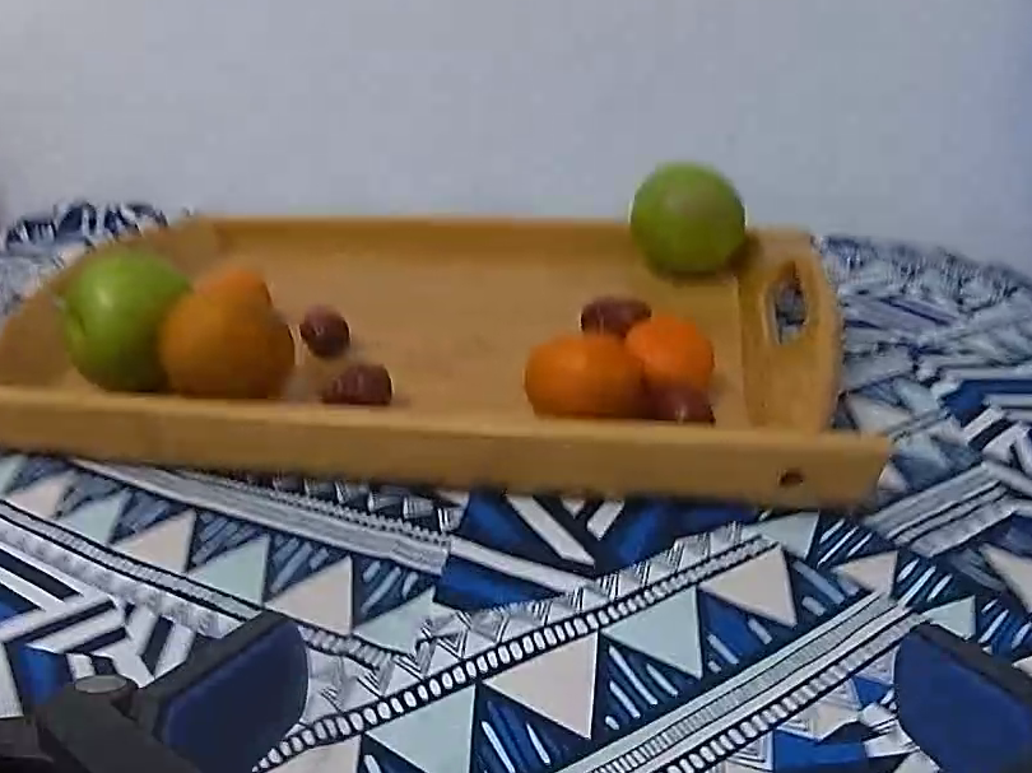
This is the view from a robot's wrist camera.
the small green fruit at 688,218 span across: 5.8 centimetres
less depth (the wooden tray at 447,298 vs the small green apple at 115,298): the small green apple
